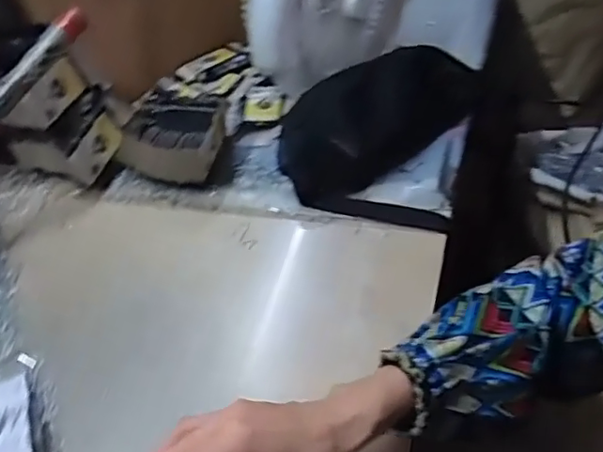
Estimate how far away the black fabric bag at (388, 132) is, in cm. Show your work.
Edges: (294, 190), (476, 70)
Actual size: about 25.1 cm
Size in the image = sqrt((476 - 294)^2 + (190 - 70)^2) = 218 px
Focal length: about 590 px
Depth = focal length * actual size / size in the image = 590 * 25.1 / 218 = 67.9 cm
